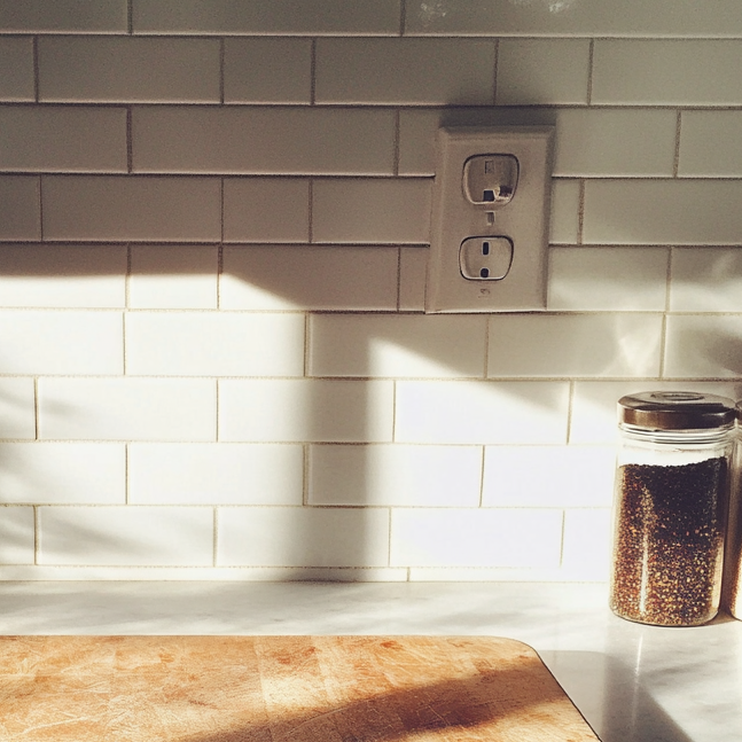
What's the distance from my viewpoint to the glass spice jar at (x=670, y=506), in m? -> 1.118m.
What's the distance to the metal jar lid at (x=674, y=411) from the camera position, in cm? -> I'd say 110.1cm.
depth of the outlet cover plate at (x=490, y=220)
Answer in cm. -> Roughly 117.3cm.
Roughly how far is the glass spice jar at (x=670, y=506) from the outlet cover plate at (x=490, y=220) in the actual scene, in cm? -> Straight line: 21.0cm.
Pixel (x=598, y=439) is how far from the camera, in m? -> Close to 1.213m.
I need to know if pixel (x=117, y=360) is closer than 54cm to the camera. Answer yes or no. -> no
